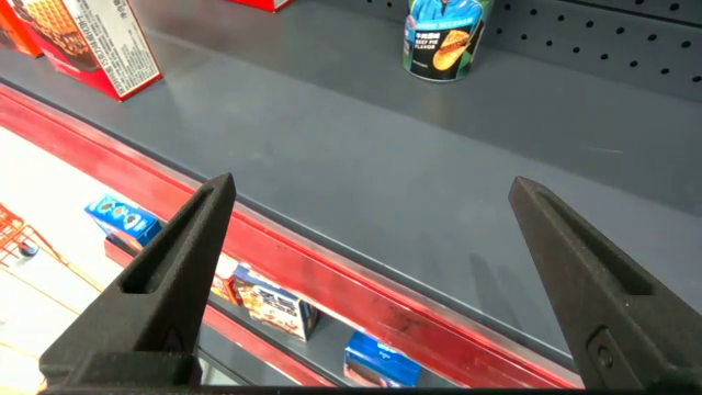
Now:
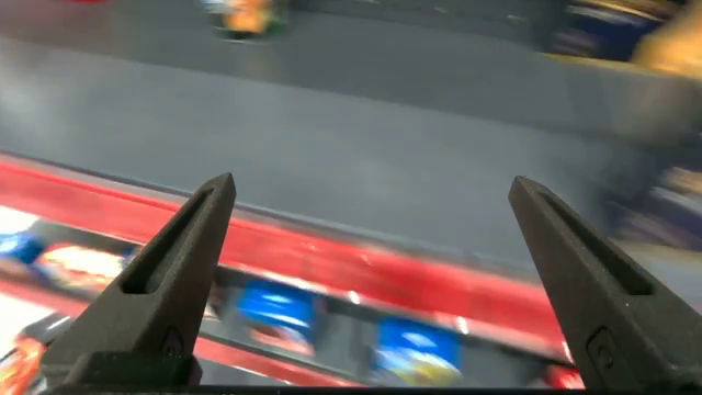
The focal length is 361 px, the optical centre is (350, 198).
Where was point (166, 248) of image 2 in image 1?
on the gripper
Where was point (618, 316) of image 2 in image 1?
on the gripper
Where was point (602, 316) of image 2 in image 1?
on the gripper
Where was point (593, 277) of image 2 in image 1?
on the gripper
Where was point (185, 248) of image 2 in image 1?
on the gripper
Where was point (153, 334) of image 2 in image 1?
on the gripper
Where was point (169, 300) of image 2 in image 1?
on the gripper
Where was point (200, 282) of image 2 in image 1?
on the gripper
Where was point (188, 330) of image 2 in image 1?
on the gripper
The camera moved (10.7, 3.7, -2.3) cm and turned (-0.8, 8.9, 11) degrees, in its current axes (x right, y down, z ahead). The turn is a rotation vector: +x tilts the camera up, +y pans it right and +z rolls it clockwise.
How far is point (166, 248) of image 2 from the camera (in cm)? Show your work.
Match in image 1: it moves with the camera, so can't triangulate
Estimated depth ≈ 8.8 cm
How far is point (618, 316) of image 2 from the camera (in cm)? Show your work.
Match in image 1: it moves with the camera, so can't triangulate
Estimated depth ≈ 7.3 cm
